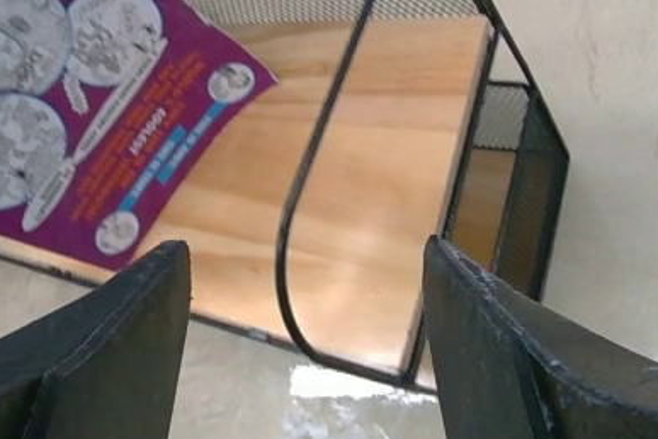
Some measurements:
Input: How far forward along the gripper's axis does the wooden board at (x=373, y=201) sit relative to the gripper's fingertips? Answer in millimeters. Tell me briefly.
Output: Estimated 87 mm.
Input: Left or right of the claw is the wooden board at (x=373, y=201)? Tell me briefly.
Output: Right, that's it.
